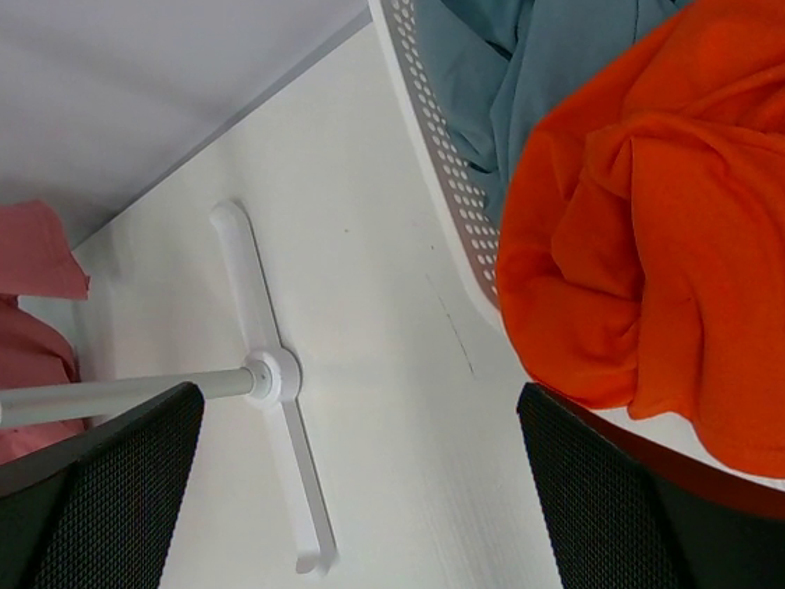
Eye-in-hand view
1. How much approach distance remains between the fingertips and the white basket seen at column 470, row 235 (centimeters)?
It's 19.3 cm.
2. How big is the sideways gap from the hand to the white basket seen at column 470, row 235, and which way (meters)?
Estimate: 0.070 m to the right.
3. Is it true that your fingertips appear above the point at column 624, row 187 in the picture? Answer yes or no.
No.
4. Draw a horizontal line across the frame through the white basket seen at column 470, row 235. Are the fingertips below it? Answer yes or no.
Yes.
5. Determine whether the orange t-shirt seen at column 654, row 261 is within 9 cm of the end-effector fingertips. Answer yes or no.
no
